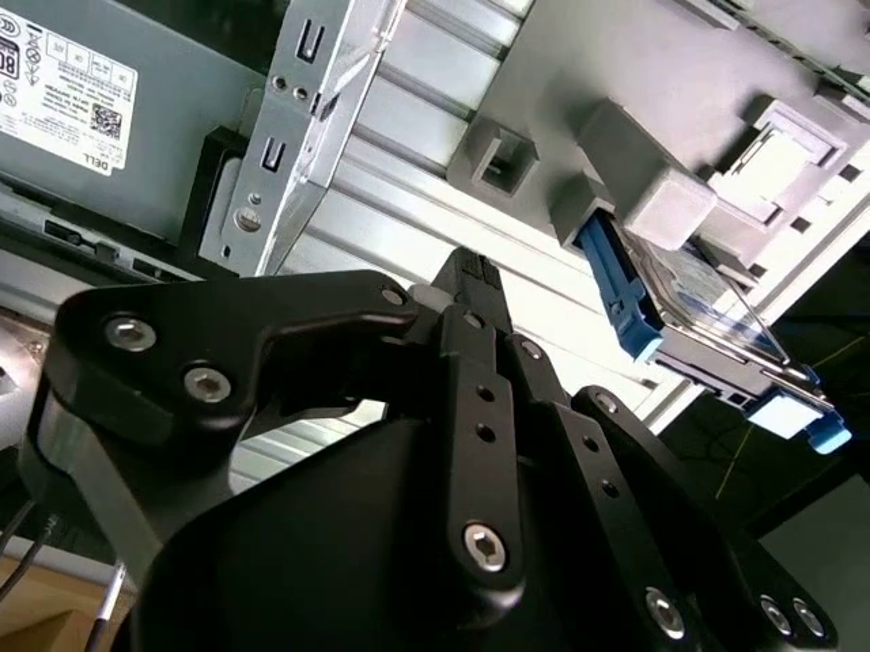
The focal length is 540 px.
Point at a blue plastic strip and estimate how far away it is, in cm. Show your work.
Location: (620, 291)
Edges: (602, 296), (640, 280)
Size in the image = sqrt((640 - 602)**2 + (296 - 280)**2) = 41 px
Real size ~ 2.1 cm
Depth = focal length * real size / size in the image = 540 * 2.1 / 41 = 27.7 cm
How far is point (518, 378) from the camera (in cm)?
11.6
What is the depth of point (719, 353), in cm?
23.4
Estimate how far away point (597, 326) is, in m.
0.41
